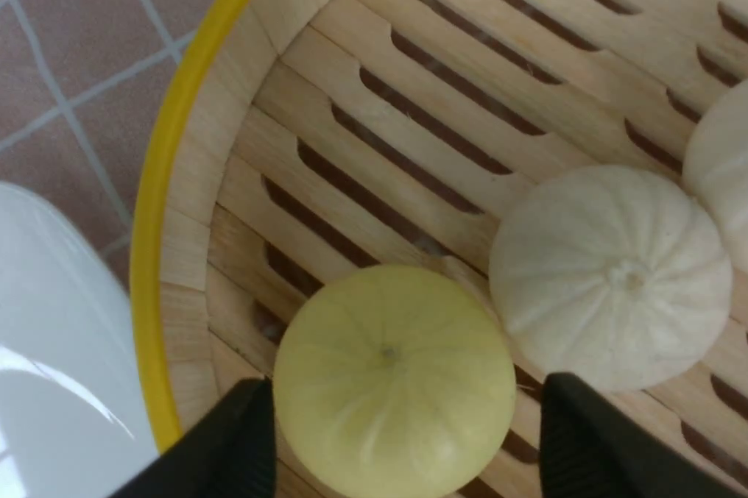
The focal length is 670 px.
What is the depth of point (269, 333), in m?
0.181
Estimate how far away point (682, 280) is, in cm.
13.8
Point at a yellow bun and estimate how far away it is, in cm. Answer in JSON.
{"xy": [393, 374], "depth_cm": 14.1}
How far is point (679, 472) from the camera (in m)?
0.083
